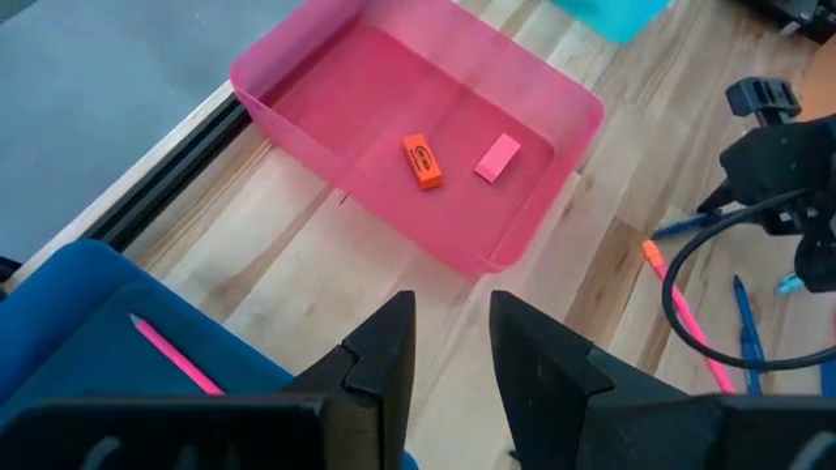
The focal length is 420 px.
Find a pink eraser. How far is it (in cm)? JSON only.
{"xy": [497, 156], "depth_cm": 39.0}
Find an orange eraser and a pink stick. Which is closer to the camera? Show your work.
Orange eraser: pixel (421, 159), depth ≈ 37.3 cm
Pink stick: pixel (176, 359), depth ≈ 29.3 cm
Compare the depths: 29.3 < 37.3
Closer to the camera: pink stick
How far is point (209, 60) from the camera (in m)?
1.394
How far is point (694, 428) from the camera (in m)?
0.041
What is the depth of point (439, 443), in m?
0.307
